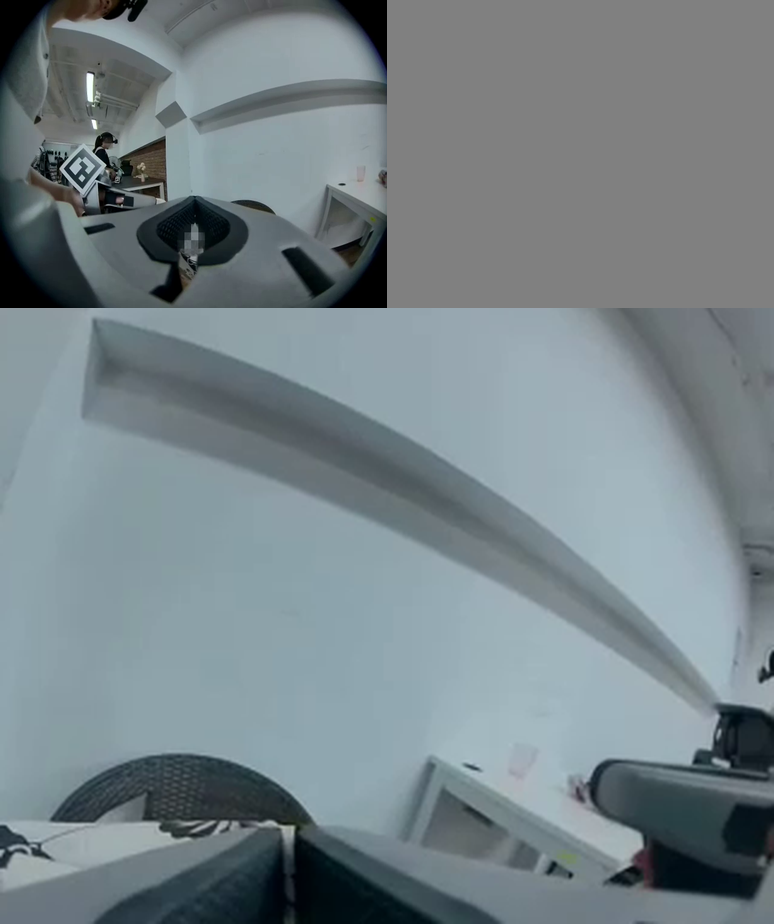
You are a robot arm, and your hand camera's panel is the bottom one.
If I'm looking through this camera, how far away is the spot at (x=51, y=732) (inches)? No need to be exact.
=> 20
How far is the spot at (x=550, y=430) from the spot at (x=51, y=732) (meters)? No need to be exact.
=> 1.57
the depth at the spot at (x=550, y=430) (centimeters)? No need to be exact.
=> 109
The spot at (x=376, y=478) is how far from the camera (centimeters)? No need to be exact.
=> 93
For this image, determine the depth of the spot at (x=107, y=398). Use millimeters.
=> 564
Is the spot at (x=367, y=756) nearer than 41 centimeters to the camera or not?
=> No.
